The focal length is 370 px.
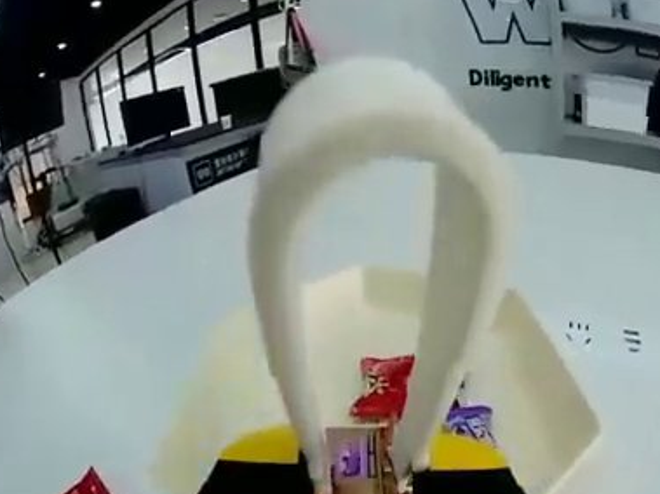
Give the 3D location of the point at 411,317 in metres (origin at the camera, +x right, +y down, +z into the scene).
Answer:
(0.055, 0.047, 0.239)

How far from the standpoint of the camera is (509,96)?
1.86m

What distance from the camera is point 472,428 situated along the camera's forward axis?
0.15 meters

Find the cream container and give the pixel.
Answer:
[547,399]

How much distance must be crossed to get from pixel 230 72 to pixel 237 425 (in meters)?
3.95

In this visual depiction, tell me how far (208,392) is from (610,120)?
1.86 meters

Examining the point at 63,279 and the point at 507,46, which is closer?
the point at 63,279

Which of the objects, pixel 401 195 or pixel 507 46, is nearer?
pixel 401 195

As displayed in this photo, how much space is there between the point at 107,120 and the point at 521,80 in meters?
5.48

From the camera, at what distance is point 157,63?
3.96 metres

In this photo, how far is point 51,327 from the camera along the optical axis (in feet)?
1.04

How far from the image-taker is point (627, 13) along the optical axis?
98.7 cm

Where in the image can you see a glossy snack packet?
(356, 472)

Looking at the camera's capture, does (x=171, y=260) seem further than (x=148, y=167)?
No

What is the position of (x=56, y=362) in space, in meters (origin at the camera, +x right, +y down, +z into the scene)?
(-0.258, 0.103, 0.260)

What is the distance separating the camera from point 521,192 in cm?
46.2

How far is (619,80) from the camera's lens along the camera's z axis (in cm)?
118.8

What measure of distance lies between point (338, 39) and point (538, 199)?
2284 millimetres

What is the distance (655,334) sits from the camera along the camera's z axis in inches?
7.17
